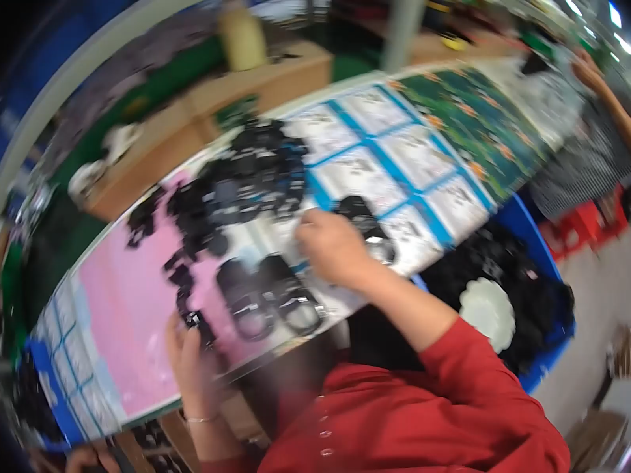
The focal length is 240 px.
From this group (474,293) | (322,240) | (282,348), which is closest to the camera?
(322,240)

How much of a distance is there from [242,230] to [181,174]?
0.631ft

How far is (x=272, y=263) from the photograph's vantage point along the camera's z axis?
14.63 inches

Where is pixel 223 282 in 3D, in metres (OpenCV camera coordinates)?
(-0.148, 0.072, 0.364)

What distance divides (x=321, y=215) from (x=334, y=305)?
0.138 meters

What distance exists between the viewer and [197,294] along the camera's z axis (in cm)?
36.3

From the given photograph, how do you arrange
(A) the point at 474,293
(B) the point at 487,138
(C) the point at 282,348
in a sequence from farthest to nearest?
(A) the point at 474,293
(B) the point at 487,138
(C) the point at 282,348

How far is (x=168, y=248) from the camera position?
1.262 ft

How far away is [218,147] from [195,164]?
0.195 feet

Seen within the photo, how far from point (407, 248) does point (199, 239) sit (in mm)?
350

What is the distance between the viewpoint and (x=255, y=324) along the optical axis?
34.4 cm

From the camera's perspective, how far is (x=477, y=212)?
0.387 m

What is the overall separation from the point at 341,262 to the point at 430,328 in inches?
5.51

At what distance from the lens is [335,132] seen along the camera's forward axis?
17.76 inches

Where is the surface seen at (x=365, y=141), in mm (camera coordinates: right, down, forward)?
(94, -186, 441)

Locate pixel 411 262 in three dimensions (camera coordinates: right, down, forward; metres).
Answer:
(0.153, 0.041, 0.365)

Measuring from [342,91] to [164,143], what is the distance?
1.322 ft

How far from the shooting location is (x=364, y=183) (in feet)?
1.364

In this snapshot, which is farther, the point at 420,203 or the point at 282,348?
the point at 420,203

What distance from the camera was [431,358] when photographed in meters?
0.256

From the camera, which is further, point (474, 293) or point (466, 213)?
point (474, 293)

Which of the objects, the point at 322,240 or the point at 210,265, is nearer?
the point at 322,240

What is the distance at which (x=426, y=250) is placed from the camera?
0.370 meters
